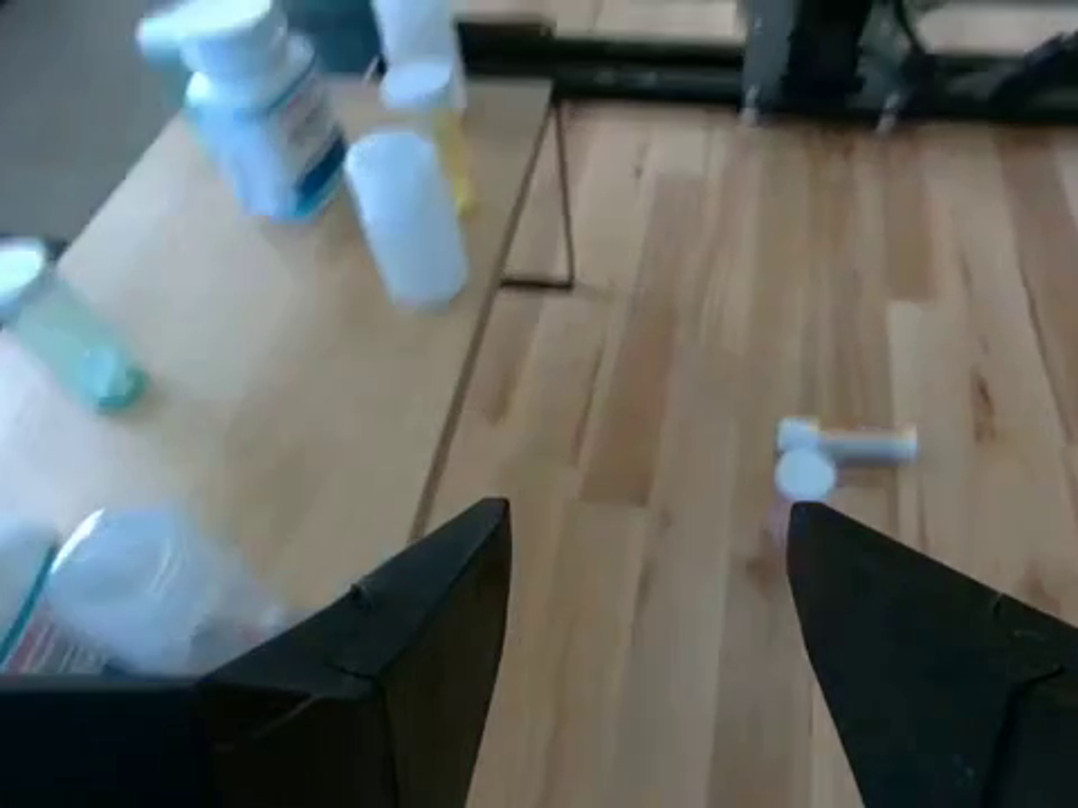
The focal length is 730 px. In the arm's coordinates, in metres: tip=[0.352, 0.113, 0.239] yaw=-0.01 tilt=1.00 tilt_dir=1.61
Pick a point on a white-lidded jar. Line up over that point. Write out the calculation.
White-lidded jar: pixel (16, 295)
Where the gripper would land: below the image
Offset right in the image: about -0.193 m
Offset up in the image: about 0.111 m
Image right, in the arm's axes = (cos(yaw), sin(yaw)) = (cos(-0.01), sin(-0.01)) = (1.000, -0.010)
Image up, in the arm's axes = (-sin(yaw), cos(yaw)) = (0.010, 1.000)
Move = offset right * image right + offset up * image up = -0.193 * (1.000, -0.010) + 0.111 * (0.010, 1.000) = (-0.192, 0.113) m
Goal = tip + move = (0.352, 0.113) + (-0.192, 0.113) = (0.160, 0.226) m
Length of the move = sqrt((-0.192)^2 + 0.113^2) = 0.223 m
Lined up to begin with (within 0.02 m)? 0.223 >= 0.02, so no
